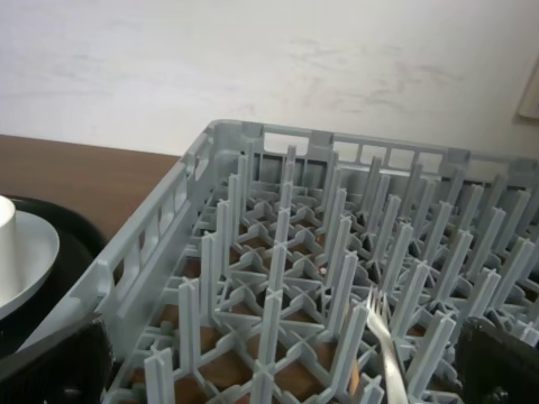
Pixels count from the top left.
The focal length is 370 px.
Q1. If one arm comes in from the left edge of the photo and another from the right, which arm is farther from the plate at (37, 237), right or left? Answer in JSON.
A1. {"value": "right"}

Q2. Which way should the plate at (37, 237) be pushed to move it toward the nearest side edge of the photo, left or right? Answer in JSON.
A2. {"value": "left"}

